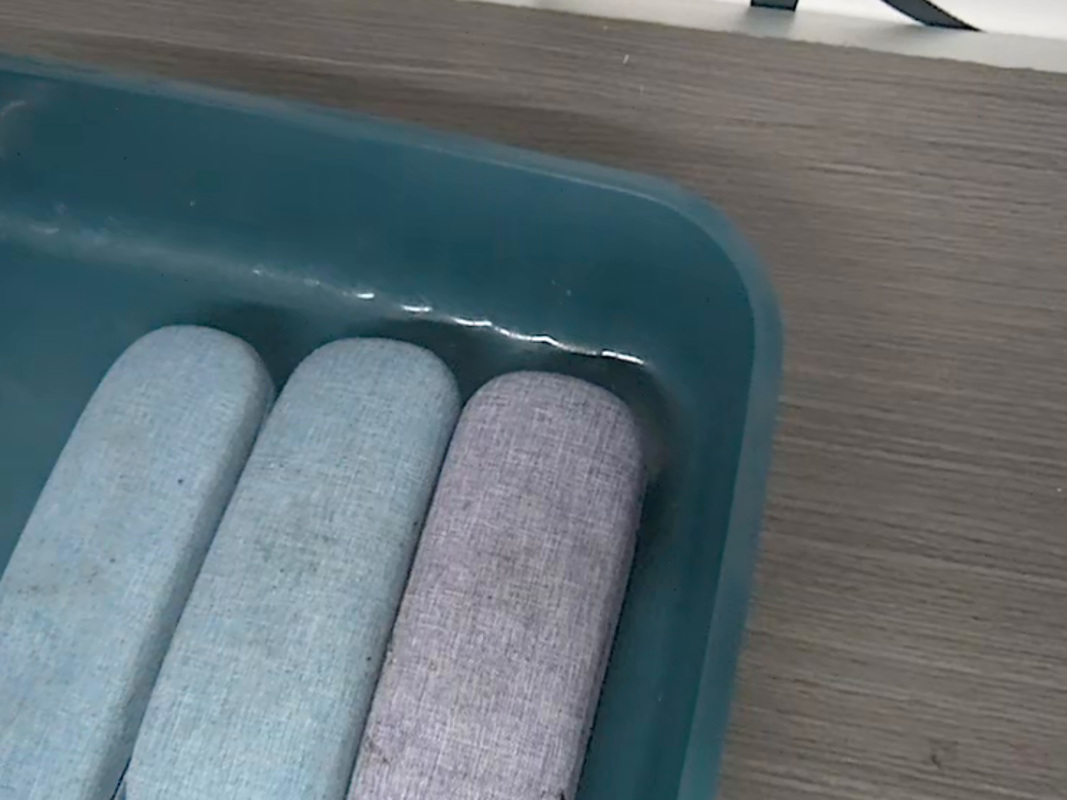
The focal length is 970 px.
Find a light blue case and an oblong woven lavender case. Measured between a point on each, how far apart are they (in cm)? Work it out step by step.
Light blue case: pixel (266, 683), depth ≈ 26.1 cm
Oblong woven lavender case: pixel (506, 619), depth ≈ 26.4 cm
Gap in the image plane ≈ 6.7 cm
Depth gap = 26.4 − 26.1 = 0.3 cm
Straight-line distance = √(gap in the image plane² + depth gap²) = √(6.7² + 0.3²) = 6.7 cm
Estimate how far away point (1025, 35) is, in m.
0.408
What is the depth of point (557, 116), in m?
0.399
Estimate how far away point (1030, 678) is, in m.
0.296
